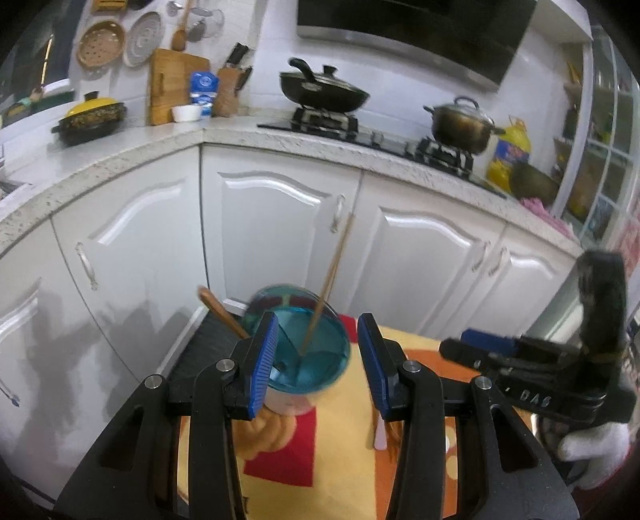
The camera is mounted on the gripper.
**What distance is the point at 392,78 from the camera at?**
821 mm

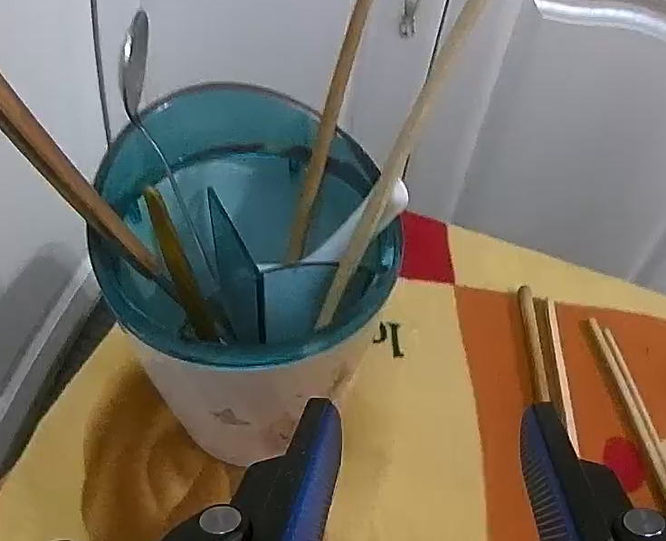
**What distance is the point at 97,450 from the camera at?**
261 mm

